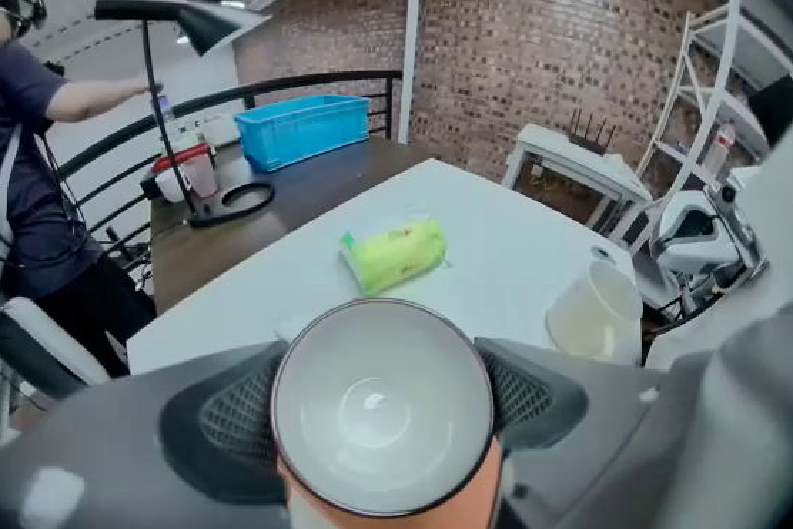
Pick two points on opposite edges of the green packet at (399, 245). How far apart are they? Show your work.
True size ≈ 13.8 cm
Edge pixels: (350, 268), (441, 227)
Size in pixels = √((441 − 350)² + (268 − 227)²) = 100 px
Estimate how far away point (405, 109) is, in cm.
209.1
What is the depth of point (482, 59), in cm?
144.3
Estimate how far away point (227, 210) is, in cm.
41.2
